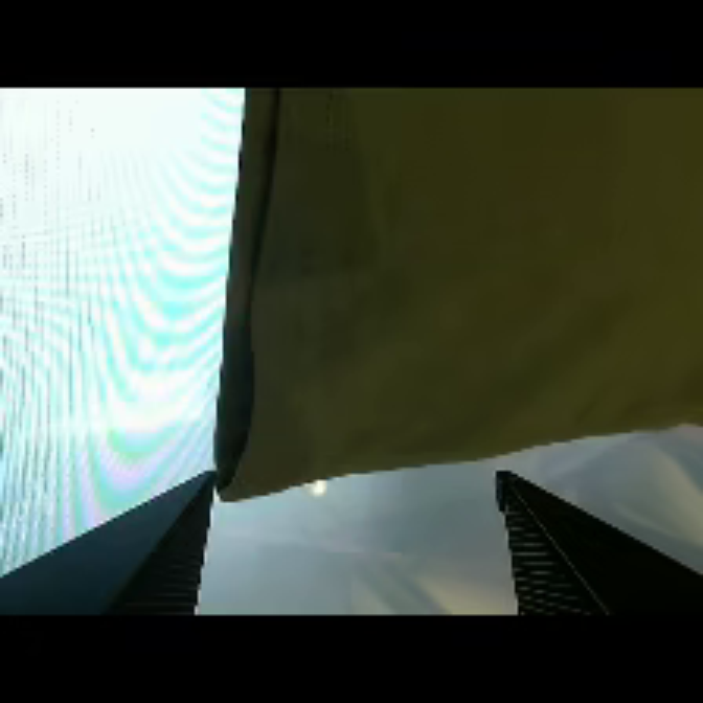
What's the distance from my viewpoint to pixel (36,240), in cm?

~16.2 cm

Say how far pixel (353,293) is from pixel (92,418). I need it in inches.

~2.8 in

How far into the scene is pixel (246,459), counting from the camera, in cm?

~19.1 cm

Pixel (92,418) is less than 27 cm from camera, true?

yes

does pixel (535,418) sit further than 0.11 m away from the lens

yes

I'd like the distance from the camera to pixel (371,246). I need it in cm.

~19.4 cm

